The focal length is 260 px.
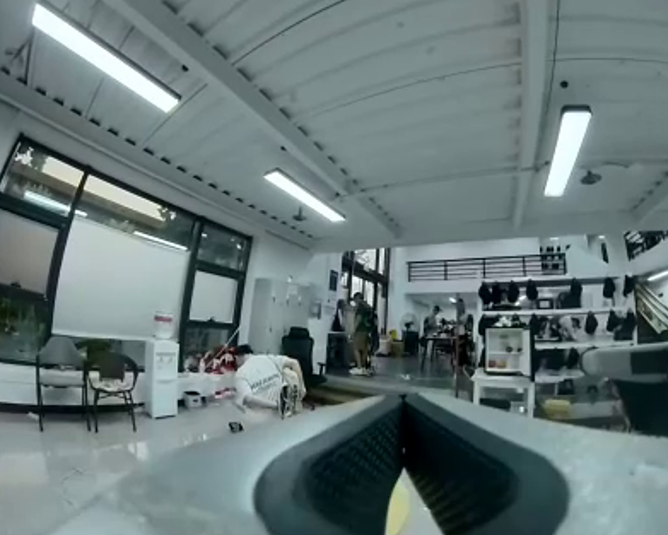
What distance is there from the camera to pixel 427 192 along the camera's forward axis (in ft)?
9.418

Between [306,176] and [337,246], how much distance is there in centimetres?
192.7

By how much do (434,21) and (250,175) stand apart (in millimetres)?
2530

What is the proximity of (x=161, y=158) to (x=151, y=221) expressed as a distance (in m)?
0.800

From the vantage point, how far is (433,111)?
168.7 centimetres

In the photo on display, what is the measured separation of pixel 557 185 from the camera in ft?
5.492

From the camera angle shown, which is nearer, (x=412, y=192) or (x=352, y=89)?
(x=352, y=89)

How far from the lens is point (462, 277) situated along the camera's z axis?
5.236 m

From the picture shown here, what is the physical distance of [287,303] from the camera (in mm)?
3962

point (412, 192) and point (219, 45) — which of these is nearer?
point (219, 45)

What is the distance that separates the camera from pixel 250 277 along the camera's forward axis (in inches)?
161.42

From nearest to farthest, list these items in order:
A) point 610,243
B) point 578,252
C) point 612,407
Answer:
point 612,407 → point 610,243 → point 578,252

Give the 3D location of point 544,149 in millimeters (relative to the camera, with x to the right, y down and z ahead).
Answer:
(1896, -1113, 1731)

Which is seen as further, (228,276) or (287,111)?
(228,276)

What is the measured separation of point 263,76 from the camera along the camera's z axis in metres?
1.600

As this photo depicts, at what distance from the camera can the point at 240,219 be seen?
3.851 m

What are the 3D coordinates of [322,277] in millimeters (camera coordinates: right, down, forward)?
(-254, 215, 5418)

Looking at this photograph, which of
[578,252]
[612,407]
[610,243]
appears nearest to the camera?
[612,407]

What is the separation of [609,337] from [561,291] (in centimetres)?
80.9

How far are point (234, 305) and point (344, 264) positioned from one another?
99.23 inches

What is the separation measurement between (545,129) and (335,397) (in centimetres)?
414.0

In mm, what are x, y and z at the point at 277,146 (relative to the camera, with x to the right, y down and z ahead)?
(-584, -1179, 2411)

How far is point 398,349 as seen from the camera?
5.484 meters
